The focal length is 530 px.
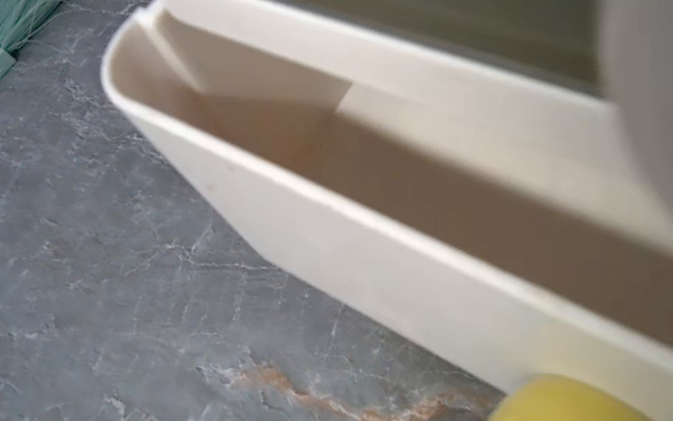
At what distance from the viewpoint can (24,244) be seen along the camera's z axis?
0.943ft

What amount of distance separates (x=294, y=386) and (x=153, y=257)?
97 millimetres

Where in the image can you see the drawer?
[379,265]

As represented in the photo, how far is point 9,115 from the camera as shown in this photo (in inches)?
13.43

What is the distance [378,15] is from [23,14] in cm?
36.8

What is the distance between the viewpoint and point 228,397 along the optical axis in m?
0.210

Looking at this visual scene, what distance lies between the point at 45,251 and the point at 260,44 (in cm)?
21.4

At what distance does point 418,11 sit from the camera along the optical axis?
0.257 ft

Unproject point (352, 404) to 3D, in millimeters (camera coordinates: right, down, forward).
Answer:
(7, 68, 192)

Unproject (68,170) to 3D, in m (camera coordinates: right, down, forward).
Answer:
(-0.139, -0.018, 0.303)

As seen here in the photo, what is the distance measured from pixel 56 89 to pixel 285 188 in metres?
0.293

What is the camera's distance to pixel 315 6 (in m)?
0.094

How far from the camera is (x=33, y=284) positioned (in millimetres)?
272

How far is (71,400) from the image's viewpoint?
234 millimetres

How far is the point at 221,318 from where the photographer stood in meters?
0.229
